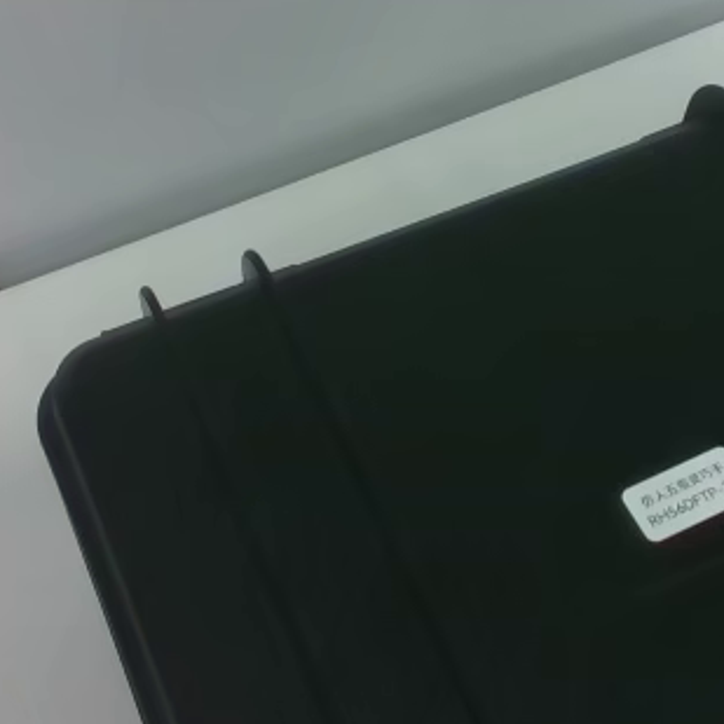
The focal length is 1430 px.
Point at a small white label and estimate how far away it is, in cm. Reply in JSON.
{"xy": [711, 483], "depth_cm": 33.5}
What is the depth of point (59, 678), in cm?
42.3
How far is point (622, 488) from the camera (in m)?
0.336
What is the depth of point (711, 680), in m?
0.312
